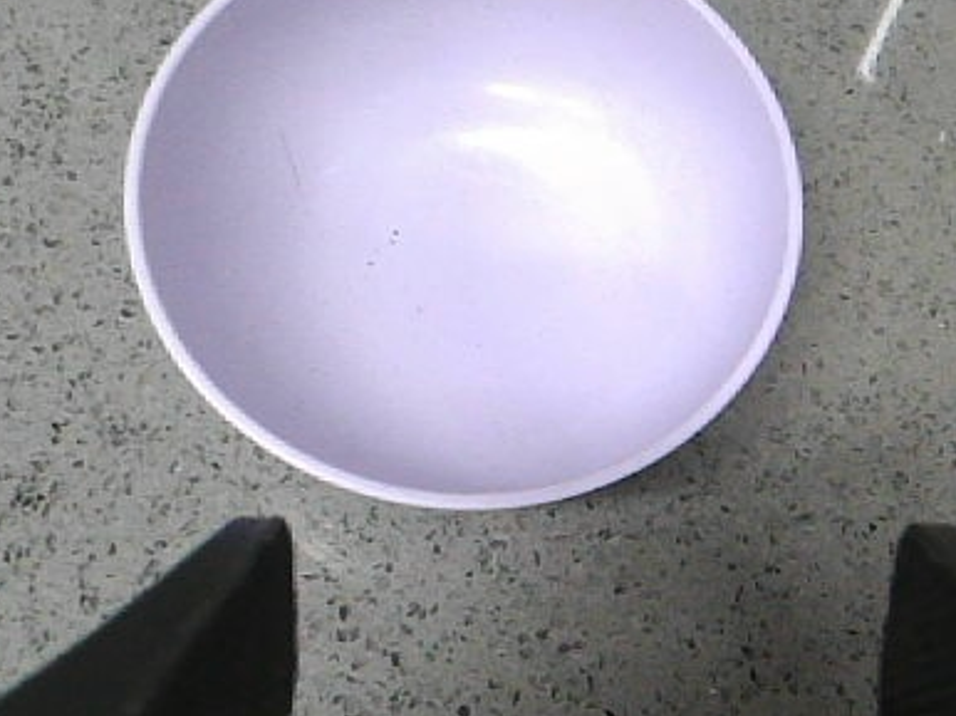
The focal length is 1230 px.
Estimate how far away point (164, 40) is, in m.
0.316
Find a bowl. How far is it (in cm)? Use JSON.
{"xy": [461, 219], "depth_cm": 29.4}
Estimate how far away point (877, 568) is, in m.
0.286
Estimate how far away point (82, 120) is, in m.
0.305
